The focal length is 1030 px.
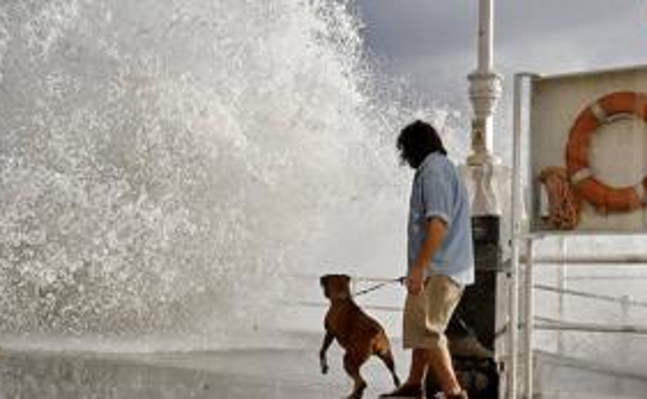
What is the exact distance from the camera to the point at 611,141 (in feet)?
26.1

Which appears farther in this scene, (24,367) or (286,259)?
(286,259)

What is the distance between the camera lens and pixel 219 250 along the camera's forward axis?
1547 cm

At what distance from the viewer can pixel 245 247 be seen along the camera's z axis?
51.8ft

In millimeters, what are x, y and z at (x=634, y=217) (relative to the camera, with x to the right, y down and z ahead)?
(2359, 140, 7787)

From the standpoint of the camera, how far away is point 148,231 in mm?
14995

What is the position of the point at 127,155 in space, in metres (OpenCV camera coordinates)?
(-2.89, -0.64, 15.52)

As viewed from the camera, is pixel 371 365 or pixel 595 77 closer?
pixel 595 77

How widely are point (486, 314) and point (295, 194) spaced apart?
8274 millimetres

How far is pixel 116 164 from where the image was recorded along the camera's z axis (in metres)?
15.6

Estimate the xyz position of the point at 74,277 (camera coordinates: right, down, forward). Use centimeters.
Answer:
(-354, 112, 1482)

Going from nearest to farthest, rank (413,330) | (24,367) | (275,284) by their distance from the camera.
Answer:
(413,330) → (24,367) → (275,284)

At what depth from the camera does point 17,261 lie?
1502 centimetres

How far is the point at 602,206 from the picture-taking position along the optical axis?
792 cm

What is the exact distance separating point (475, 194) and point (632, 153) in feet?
4.47

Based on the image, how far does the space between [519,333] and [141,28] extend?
411 inches

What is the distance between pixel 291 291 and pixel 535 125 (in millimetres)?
9905

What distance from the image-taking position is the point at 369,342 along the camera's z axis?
7.82 metres

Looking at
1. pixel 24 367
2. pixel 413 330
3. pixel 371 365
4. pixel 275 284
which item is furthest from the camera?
pixel 275 284

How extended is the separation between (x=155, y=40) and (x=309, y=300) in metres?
4.85

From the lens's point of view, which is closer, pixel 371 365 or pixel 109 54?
pixel 371 365

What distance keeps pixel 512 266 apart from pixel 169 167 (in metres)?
8.12

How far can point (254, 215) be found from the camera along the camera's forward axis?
15999mm
